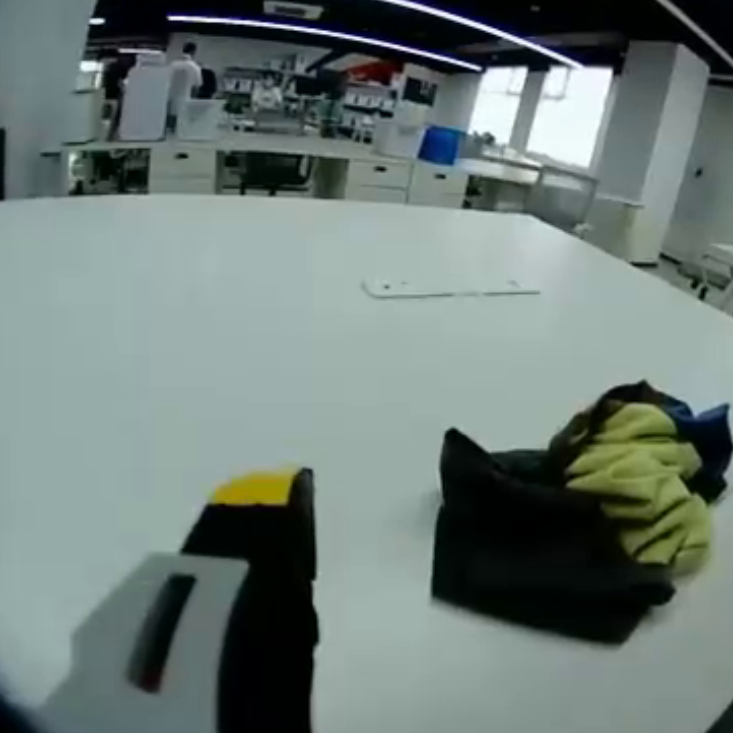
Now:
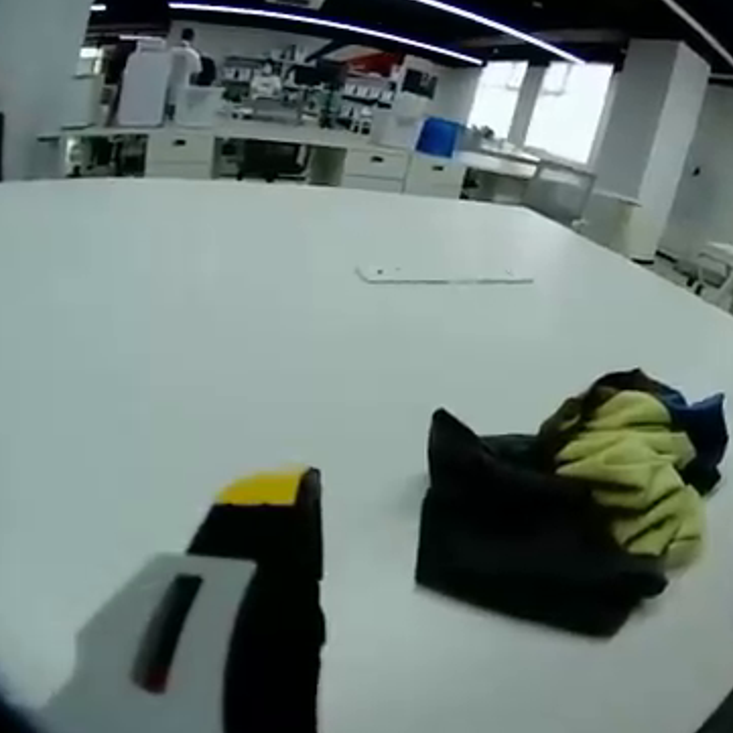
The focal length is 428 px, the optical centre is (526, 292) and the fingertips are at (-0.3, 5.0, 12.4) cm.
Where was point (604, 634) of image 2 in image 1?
[614, 642]
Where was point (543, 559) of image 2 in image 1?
[554, 571]
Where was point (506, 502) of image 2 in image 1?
[517, 516]
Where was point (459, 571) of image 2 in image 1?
[474, 585]
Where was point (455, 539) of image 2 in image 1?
[469, 553]
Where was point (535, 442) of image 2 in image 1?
[545, 457]
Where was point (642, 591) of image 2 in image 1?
[651, 600]
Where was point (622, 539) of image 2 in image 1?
[631, 549]
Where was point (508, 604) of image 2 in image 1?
[520, 614]
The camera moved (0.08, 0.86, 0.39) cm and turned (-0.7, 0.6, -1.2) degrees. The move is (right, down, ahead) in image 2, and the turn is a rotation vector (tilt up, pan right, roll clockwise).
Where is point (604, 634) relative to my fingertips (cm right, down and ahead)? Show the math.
Same point in image 1: (614, 642)
Lens distortion: too large to triangulate
Estimated depth ≈ 17.9 cm
Right of the camera ≈ 4.4 cm
Down from the camera ≈ 19.1 cm
Offset = (right, down, depth) - fingertips = (4.4, 19.1, 17.9) - (-0.3, 5.0, 12.4) = (4.7, 14.1, 5.5) cm
If I closed now, would that point be between the fingertips? no
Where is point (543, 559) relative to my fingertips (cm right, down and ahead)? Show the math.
Same point in image 1: (554, 571)
Lens distortion: too large to triangulate
Estimated depth ≈ 21.0 cm
Right of the camera ≈ 1.0 cm
Down from the camera ≈ 15.3 cm
Offset = (right, down, depth) - fingertips = (1.0, 15.3, 21.0) - (-0.3, 5.0, 12.4) = (1.3, 10.3, 8.6) cm
If I closed now, would that point be between the fingertips? no
